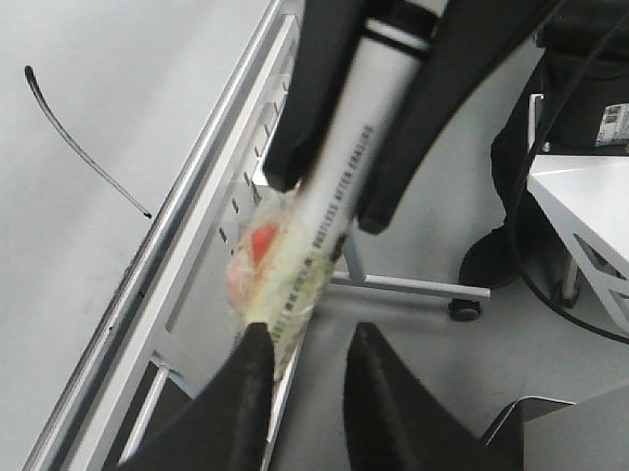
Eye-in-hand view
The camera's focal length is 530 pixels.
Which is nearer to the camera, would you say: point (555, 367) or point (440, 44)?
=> Point (440, 44).
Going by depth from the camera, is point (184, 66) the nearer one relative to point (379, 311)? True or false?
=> true
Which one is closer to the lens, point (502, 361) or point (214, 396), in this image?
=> I'd say point (214, 396).
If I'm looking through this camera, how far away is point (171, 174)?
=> Looks like 44.8 cm.
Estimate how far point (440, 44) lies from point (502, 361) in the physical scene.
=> Estimated: 115.7 cm.
